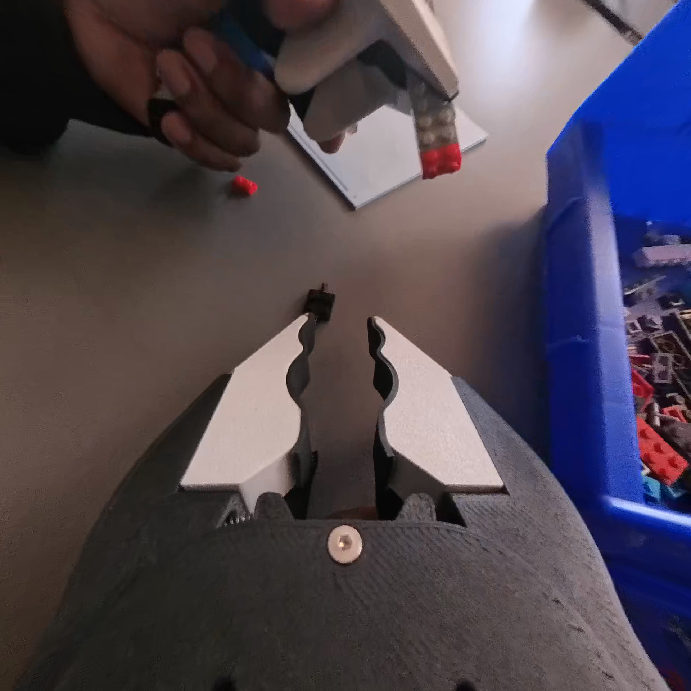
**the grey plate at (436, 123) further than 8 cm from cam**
Yes.

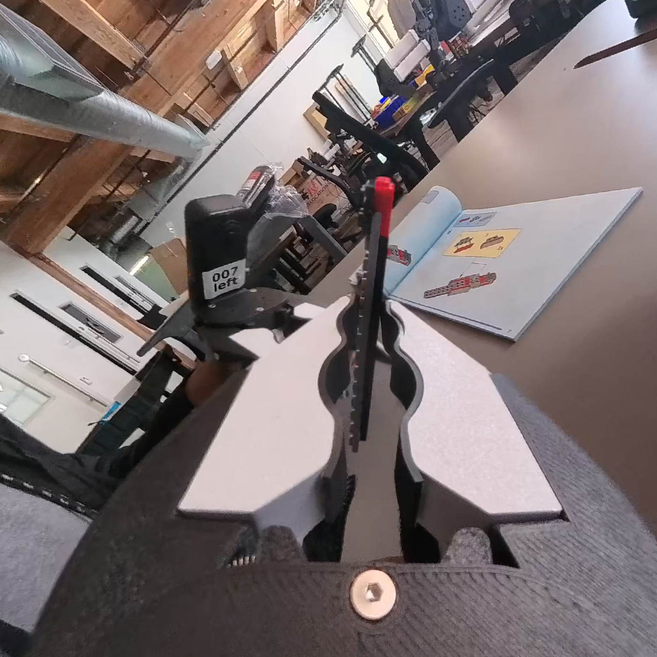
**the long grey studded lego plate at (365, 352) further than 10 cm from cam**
Yes.

